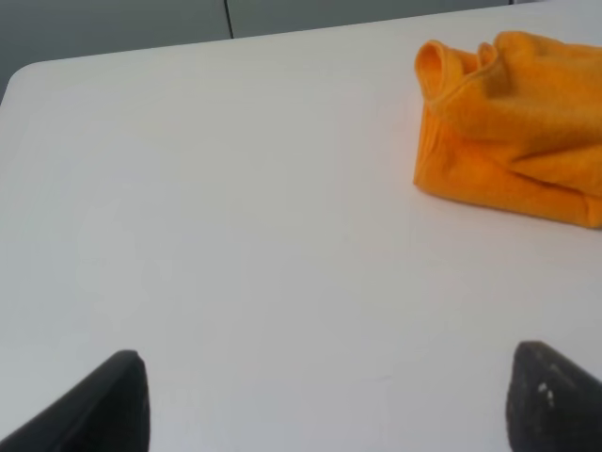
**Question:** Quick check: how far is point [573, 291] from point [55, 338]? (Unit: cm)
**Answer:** 38.0 centimetres

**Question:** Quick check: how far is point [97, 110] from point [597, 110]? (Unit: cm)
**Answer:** 46.3 centimetres

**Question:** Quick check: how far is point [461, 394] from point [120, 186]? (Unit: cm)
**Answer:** 33.6 centimetres

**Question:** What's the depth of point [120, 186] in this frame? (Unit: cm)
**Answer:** 51.9 centimetres

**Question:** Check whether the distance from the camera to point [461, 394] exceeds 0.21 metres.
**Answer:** Yes

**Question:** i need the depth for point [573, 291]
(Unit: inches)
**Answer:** 16.5 inches

